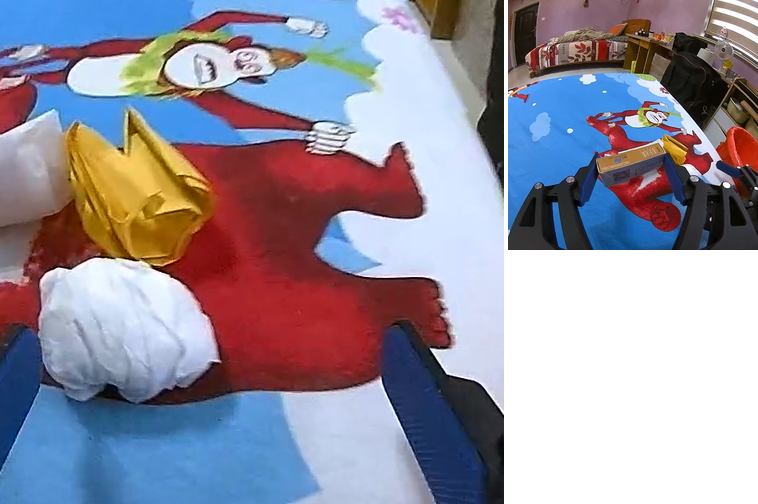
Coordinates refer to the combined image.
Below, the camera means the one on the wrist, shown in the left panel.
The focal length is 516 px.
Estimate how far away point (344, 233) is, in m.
0.175
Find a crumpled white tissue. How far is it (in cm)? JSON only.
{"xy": [126, 332], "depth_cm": 12.6}
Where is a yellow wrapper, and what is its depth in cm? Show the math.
Position in the image: (138, 198)
Edge pixels: (84, 233), (172, 145)
Size in pixels = sqrt((172 - 84)^2 + (233 - 145)^2) = 124 px
Real size: about 4.0 cm
Distance = focal length * real size / size in pixels = 516 * 4.0 / 124 = 16.6 cm
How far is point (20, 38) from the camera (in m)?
0.293
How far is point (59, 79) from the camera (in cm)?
25.6
